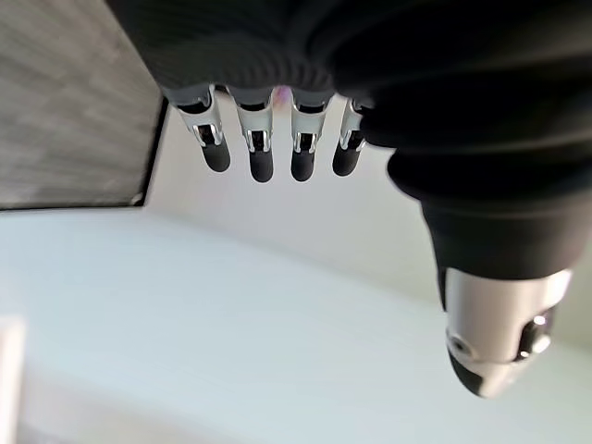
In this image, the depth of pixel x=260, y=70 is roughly 7.2 cm.
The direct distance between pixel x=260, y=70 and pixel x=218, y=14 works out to 1.5 cm.
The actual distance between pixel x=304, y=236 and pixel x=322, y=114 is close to 108.9 cm.
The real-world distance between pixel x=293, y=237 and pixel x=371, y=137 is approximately 115.9 cm.
